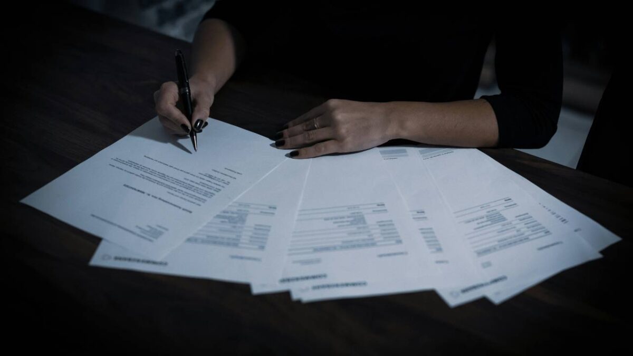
Q: How long do you think the stack of documents at x=319, y=215 is? Tell me briefly.
A: I'd put the stack of documents at x=319, y=215 at 26.1 inches.
Q: How long do you think the black pen at x=184, y=94 is? Tell me briefly.
A: I'd put the black pen at x=184, y=94 at 5.4 inches.
Q: The black pen at x=184, y=94 or the stack of documents at x=319, y=215: which one is nearer the camera? Tell me briefly.
A: The stack of documents, by the look of it.
Q: 1 inch: is the black pen at x=184, y=94 wider than that? Answer yes or no.
A: No.
